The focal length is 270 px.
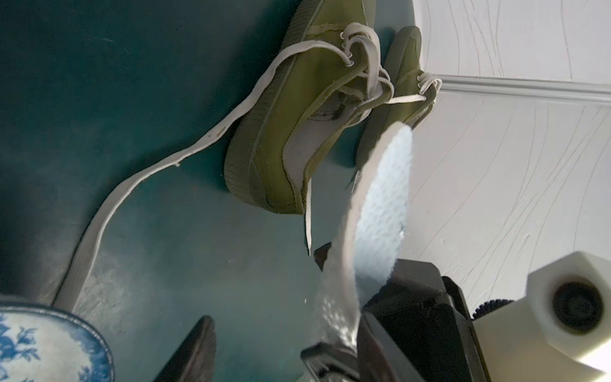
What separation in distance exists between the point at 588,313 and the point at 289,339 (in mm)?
376

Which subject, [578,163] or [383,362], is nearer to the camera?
[383,362]

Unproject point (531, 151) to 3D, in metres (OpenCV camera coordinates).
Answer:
(0.516, -0.086, 0.669)

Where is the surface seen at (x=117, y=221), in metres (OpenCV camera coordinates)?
(-0.113, 0.017, 0.157)

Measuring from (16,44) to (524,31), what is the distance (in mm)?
734

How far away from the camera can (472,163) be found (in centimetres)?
70.8

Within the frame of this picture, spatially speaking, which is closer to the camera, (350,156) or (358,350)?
(358,350)

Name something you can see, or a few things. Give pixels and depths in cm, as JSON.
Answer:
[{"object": "insole", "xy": [384, 196], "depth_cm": 11.0}, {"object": "olive shoe", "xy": [291, 111], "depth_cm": 20.8}]

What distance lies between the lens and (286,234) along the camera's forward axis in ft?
1.105

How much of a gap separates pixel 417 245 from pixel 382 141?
0.682 m

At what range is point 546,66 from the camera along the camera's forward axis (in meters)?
0.613

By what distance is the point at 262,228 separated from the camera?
0.290 metres

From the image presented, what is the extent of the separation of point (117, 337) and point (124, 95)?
14.8 cm

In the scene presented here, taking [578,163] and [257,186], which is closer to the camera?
[257,186]

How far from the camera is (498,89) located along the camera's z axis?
2.288ft

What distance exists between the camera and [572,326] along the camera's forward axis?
12.5 centimetres

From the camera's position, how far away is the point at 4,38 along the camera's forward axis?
9.8 cm

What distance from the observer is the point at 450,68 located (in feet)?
2.306
